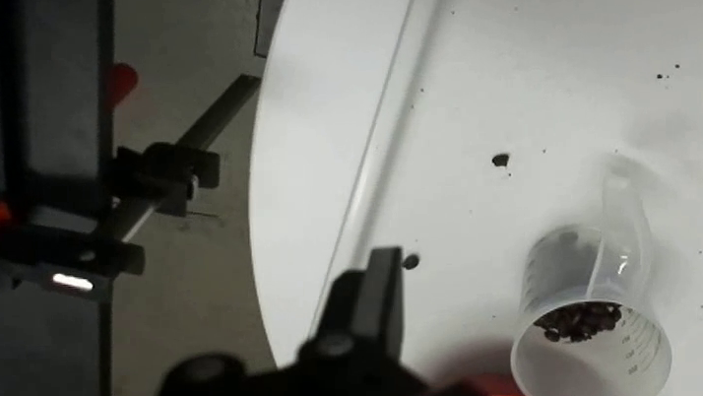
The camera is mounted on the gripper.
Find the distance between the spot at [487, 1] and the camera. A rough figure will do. approximately 374 mm
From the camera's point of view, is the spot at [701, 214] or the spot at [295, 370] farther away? the spot at [701, 214]
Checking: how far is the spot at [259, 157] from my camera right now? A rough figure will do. approximately 447 mm
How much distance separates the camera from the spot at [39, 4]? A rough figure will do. approximately 341 mm
